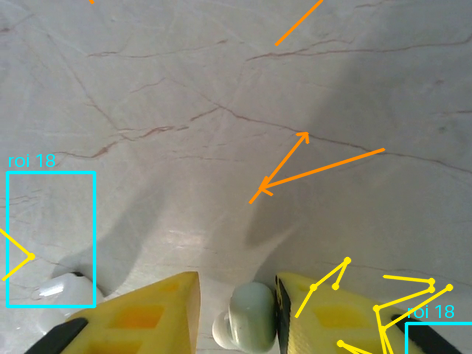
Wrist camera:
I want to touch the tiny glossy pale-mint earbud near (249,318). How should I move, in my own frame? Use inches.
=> 0.1 in to the right, 0.1 in down, 0.4 in back
